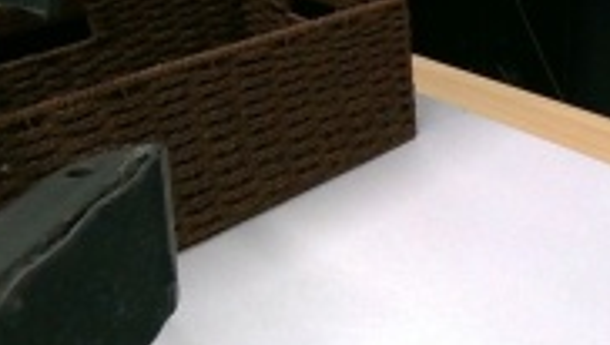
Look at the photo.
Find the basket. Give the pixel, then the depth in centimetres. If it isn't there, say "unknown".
(242, 98), 48.3 centimetres
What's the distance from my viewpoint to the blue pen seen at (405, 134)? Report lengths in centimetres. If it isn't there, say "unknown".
unknown
